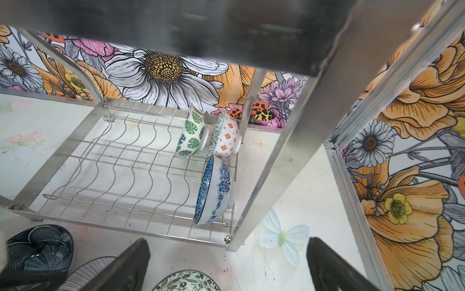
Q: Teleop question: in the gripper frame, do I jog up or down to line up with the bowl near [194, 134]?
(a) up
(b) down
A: b
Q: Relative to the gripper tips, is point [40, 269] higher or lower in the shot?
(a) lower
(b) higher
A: a
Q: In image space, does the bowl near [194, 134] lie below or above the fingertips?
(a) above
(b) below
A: a
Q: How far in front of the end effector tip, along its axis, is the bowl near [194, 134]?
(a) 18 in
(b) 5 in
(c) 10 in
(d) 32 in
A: c
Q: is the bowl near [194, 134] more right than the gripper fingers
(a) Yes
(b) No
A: b
